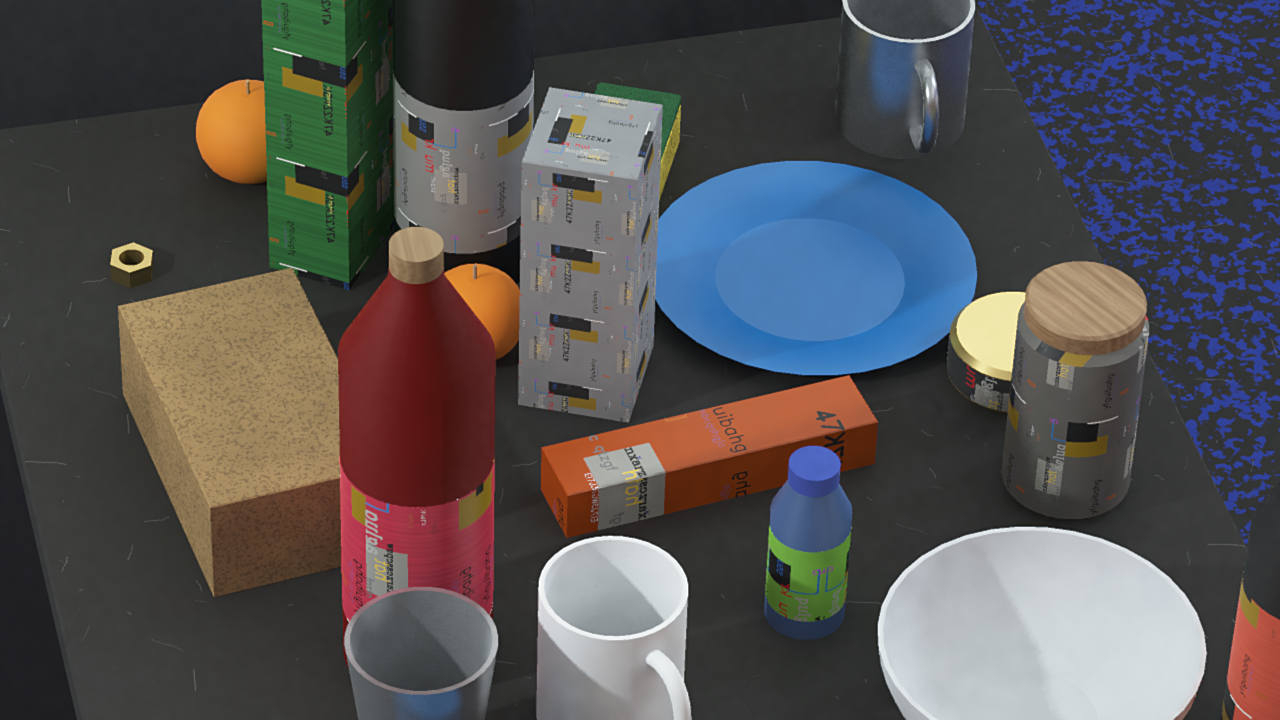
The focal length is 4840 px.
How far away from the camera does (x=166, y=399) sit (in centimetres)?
290.8

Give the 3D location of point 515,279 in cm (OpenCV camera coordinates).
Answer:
(-8.0, -5.2, 310.6)

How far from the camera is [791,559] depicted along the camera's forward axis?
2834mm

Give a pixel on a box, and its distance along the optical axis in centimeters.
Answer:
(702, 455), 293.9 centimeters

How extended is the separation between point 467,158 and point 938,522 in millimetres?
372

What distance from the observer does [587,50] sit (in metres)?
3.441

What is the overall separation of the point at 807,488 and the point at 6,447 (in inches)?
36.66

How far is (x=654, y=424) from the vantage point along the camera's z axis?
295.9cm

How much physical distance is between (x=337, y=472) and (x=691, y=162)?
1.481 ft

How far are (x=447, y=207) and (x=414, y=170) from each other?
0.031 meters

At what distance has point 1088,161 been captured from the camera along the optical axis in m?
4.489

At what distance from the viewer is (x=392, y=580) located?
276.4cm

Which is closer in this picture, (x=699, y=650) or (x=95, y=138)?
(x=699, y=650)

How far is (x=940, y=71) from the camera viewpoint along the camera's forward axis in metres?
3.176

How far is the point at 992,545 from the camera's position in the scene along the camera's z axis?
2.853 m

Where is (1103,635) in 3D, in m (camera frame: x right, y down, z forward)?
(0.273, 0.162, 2.854)

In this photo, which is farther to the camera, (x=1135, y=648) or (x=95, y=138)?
(x=95, y=138)

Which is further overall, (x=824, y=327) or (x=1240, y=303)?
(x=1240, y=303)
